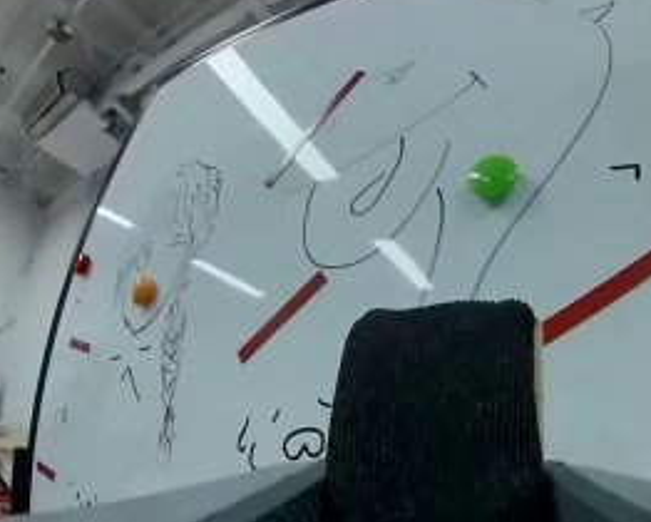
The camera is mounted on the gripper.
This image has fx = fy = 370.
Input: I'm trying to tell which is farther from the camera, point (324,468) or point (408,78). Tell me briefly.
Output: That's point (408,78).
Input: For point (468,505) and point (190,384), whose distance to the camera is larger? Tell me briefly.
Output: Point (190,384).
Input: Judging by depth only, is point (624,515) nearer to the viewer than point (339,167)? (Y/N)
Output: Y.
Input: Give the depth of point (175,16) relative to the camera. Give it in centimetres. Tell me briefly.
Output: Maybe 225.7cm.
